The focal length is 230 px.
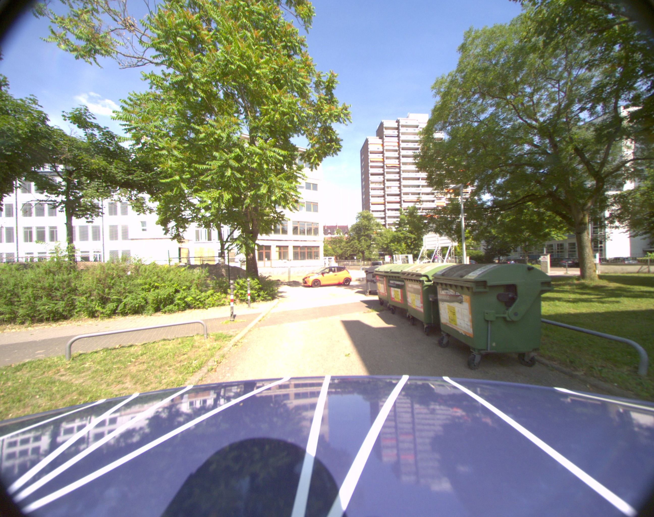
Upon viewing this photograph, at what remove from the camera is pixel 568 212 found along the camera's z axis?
11468 millimetres

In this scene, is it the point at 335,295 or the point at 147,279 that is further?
the point at 335,295

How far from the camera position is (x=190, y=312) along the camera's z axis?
7.95 m

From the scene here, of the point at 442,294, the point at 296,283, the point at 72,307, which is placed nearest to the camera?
the point at 442,294

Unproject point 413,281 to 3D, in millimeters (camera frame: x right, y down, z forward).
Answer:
(1808, 439, 4898)

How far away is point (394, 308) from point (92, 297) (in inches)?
354

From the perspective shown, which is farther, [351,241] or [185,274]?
[351,241]

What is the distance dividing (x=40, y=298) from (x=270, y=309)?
6230 mm

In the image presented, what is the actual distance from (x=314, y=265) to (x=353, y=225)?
1468 cm

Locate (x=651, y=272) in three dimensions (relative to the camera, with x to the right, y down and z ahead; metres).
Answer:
(24.22, 0.86, 17.22)

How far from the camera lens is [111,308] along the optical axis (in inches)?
275

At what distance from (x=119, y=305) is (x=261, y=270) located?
28.5 meters

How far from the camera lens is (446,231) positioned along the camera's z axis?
49.2 feet

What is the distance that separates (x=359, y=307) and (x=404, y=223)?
34.7 metres

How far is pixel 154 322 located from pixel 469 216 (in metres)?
15.4

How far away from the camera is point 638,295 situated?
27.2 feet

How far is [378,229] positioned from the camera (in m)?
52.0

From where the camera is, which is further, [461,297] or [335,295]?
[335,295]

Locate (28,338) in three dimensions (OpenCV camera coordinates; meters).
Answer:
(-7.34, 1.91, 5.62)

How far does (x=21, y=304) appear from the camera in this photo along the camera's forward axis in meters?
6.08

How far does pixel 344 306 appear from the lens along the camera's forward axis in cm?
896

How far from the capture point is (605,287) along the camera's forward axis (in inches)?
395

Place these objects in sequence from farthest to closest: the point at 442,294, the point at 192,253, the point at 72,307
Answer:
the point at 192,253 → the point at 72,307 → the point at 442,294
